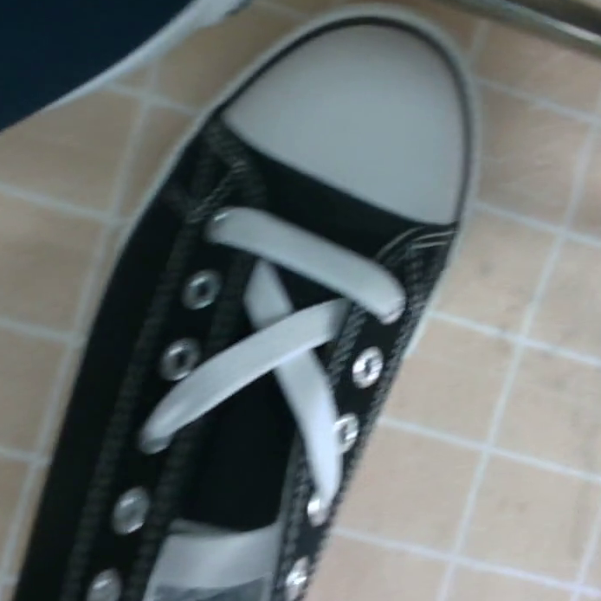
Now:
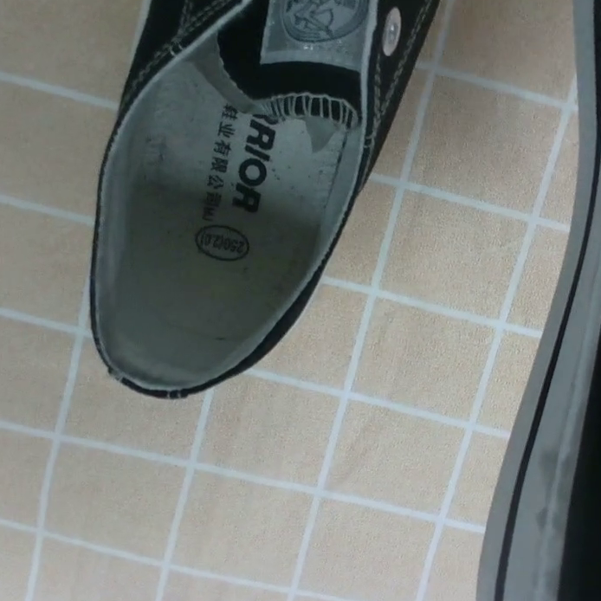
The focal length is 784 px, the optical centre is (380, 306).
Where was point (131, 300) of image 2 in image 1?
out of view
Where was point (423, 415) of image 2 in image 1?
out of view
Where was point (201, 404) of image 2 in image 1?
out of view
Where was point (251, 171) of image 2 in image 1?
out of view
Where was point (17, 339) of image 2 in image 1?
out of view
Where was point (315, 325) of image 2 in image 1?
out of view
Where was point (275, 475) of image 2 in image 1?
out of view
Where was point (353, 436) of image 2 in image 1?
out of view
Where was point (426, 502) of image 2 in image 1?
out of view
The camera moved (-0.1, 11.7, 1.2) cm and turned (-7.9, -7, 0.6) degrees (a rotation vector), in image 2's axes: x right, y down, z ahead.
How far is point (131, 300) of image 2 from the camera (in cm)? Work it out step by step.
In image 1: out of view, so can't triangulate
Estimated depth ≈ 23.4 cm
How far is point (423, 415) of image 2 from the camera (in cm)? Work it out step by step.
In image 1: out of view, so can't triangulate
Estimated depth ≈ 29.2 cm
